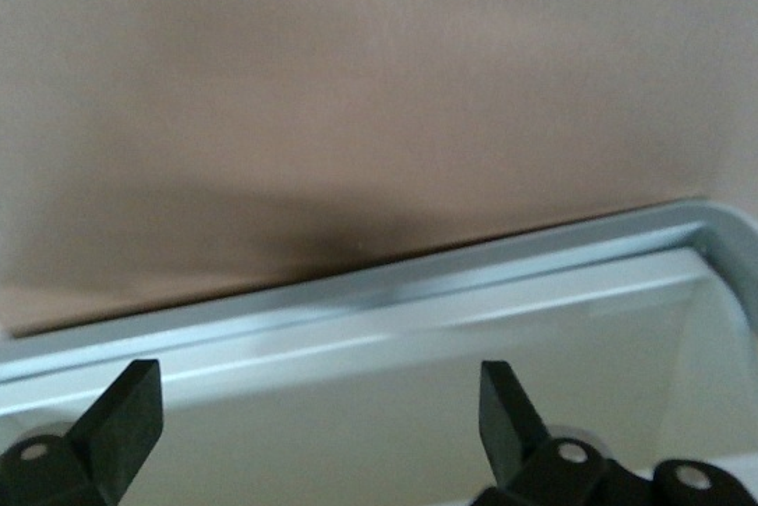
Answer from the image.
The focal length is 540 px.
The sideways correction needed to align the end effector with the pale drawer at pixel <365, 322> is 1.4 centimeters right.
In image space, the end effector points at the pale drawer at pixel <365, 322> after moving up.
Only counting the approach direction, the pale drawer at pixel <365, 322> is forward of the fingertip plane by 1.9 centimeters.
